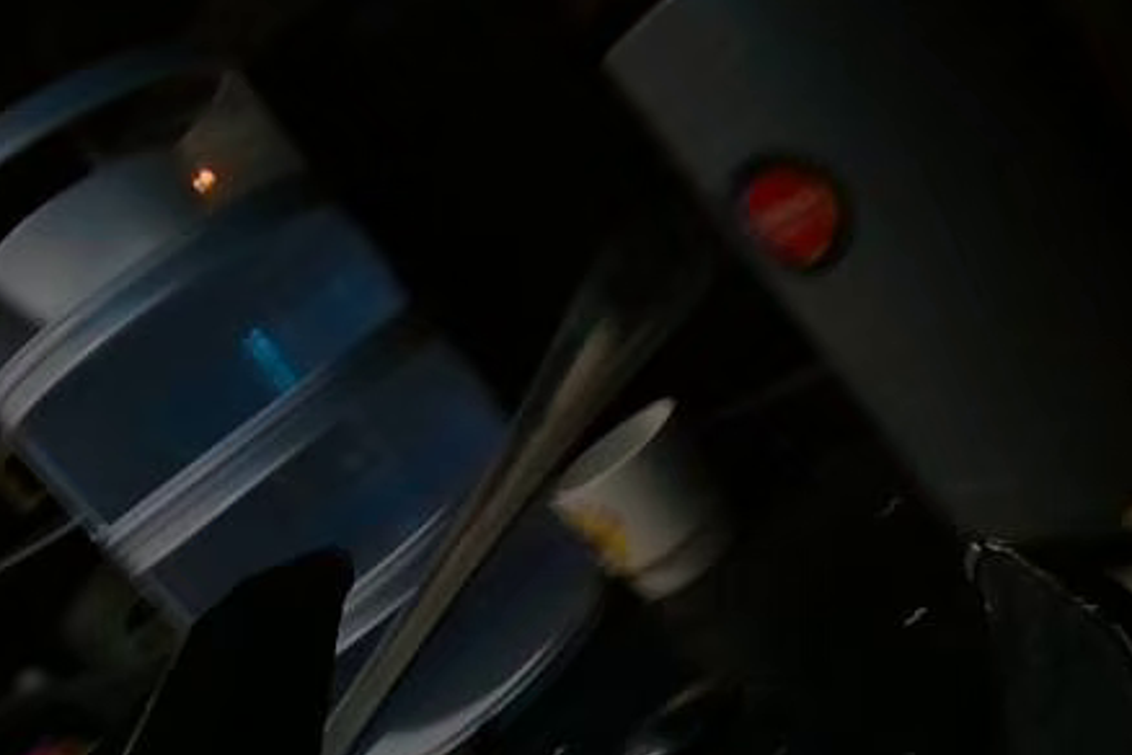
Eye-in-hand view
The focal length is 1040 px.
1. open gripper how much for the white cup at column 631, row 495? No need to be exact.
~0.07 meters
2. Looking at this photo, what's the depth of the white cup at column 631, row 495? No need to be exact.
~0.57 meters
